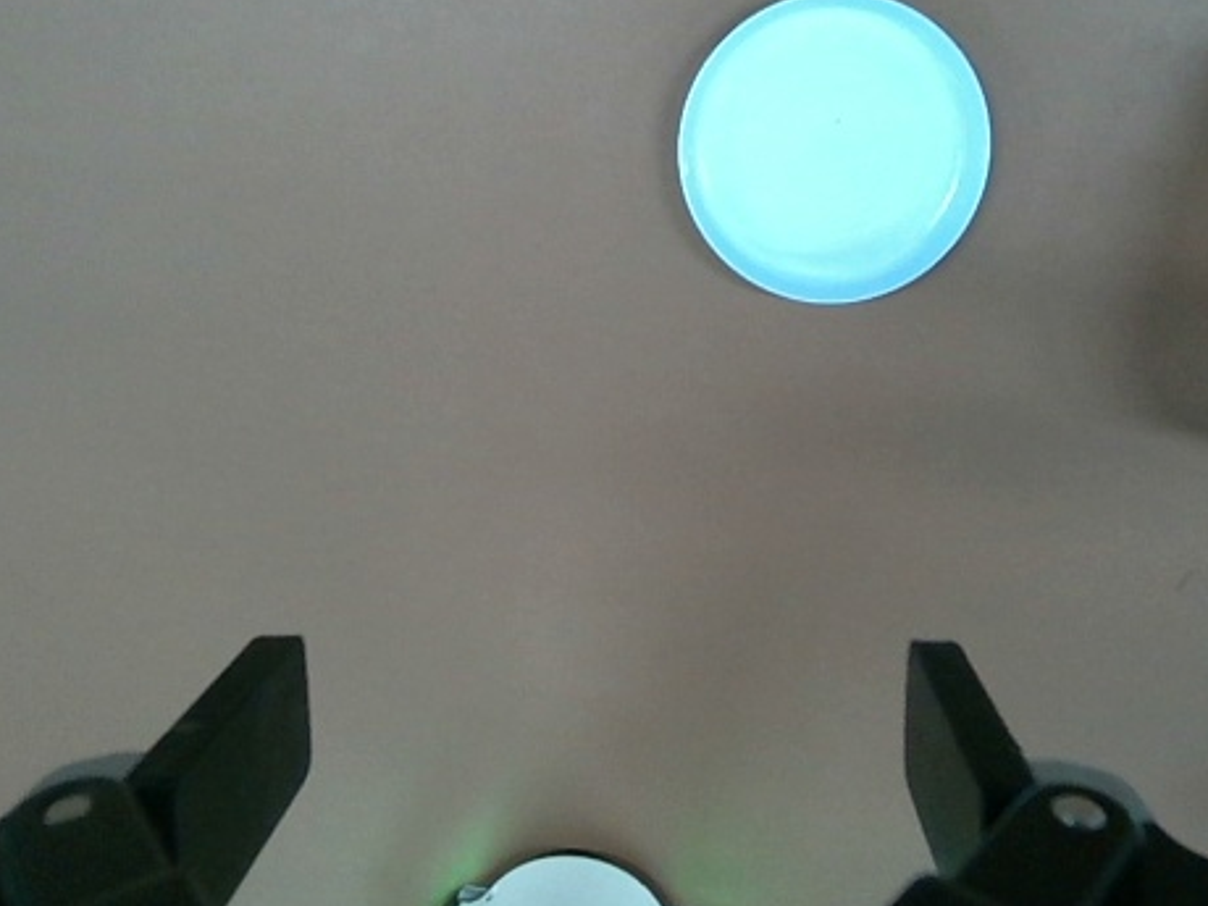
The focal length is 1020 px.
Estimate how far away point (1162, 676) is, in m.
0.687
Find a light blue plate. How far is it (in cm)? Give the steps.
Pixel: (833, 129)
Edges: (678, 147), (988, 147)
Size in the image = 988 - 678 = 310 px
True size ≈ 18.5 cm
Depth = focal length · true size / size in the image = 1020 · 18.5 / 310 = 60.9 cm
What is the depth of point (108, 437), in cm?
68.5
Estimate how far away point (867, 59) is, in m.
0.609
